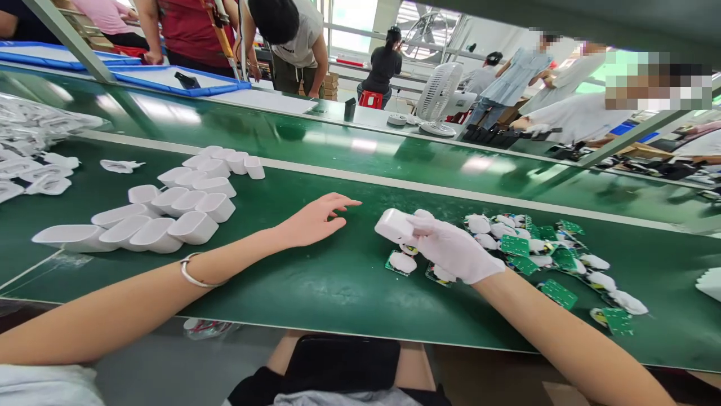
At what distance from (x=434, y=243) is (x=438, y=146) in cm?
80.6

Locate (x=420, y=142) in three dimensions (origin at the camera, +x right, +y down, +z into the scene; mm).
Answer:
(284, -384, 849)

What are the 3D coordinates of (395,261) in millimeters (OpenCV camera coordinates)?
(52, 115, 267)

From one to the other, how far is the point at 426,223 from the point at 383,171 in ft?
1.01

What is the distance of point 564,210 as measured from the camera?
46.3 centimetres

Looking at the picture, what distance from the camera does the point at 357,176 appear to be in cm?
42.7

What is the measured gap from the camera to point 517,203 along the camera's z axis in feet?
1.52

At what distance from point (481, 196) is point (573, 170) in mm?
810

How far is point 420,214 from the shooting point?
35.8cm

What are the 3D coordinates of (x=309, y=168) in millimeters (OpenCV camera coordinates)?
(-119, -106, 403)

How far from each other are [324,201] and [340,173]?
0.18 m

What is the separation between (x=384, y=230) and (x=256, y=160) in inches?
12.65

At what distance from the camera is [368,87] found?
2.44 meters

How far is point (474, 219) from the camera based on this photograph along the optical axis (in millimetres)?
352

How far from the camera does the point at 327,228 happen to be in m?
0.24

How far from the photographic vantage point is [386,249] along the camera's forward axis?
29.8cm

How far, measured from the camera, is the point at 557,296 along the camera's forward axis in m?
0.27
